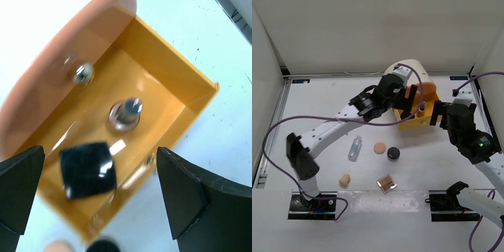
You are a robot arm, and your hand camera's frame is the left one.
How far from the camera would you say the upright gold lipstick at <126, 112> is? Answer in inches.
7.7 inches.
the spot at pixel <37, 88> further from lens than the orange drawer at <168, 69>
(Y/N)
N.
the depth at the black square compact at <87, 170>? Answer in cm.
25.0 centimetres.
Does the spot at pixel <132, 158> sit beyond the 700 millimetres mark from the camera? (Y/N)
N.
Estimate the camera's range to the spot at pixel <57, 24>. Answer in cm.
13.4 centimetres.
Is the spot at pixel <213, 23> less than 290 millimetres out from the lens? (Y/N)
N.
